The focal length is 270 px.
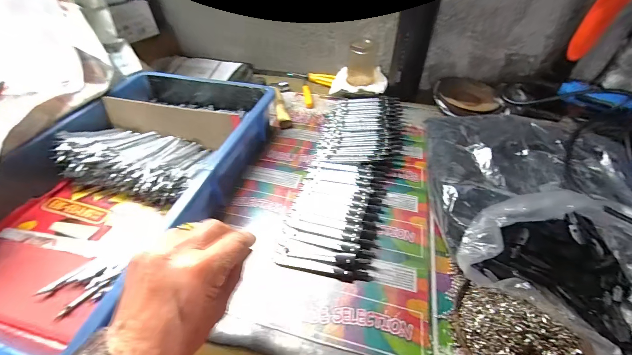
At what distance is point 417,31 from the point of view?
1.555 ft

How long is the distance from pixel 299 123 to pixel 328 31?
0.227 metres

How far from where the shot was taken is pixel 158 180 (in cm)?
36.9

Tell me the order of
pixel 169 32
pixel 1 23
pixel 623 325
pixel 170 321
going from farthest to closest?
pixel 169 32 → pixel 1 23 → pixel 623 325 → pixel 170 321

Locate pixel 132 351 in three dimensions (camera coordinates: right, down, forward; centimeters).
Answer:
(-11.0, 10.4, 16.1)

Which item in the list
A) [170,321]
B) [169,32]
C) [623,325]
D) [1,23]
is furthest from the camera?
[169,32]

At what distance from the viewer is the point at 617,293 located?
27.6 cm

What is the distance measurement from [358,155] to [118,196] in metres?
0.367

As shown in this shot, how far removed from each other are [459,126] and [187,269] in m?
0.415

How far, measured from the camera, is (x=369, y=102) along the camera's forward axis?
0.522 meters

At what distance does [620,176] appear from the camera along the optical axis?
0.340 meters

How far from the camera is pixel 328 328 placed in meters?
0.275

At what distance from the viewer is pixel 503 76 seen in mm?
546

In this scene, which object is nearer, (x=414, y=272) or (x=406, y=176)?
(x=414, y=272)

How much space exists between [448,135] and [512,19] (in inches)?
10.89

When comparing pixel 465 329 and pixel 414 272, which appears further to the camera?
pixel 414 272

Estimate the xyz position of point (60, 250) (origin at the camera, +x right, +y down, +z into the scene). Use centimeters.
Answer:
(-32.0, 9.2, 33.6)

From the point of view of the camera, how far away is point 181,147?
16.80 inches

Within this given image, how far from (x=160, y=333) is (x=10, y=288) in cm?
29.5

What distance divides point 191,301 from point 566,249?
1.271 ft

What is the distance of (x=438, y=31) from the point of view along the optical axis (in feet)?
1.714

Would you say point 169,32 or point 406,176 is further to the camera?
point 169,32

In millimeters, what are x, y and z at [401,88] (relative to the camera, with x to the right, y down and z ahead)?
(176, -184, 551)
